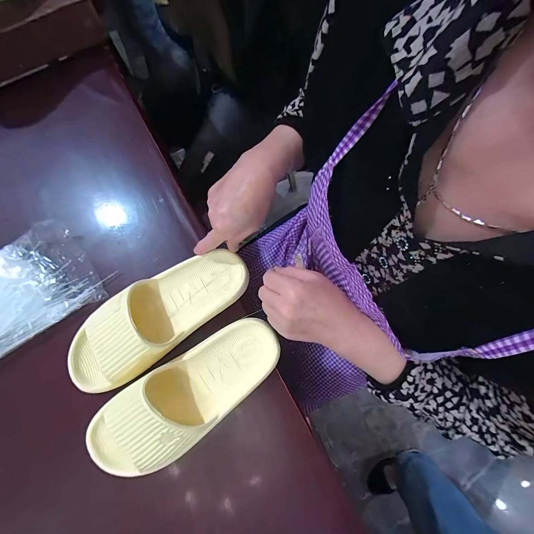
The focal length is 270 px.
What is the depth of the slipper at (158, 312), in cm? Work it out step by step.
Opposite edges: (71, 381), (237, 254)
True span across the view ≈ 27.7 cm
Span in pixels = √((237 − 71)² + (381 − 254)²) = 209 px
Depth = focal length × true span / span in pixels = 270 × 27.7 / 209 = 35.8 cm
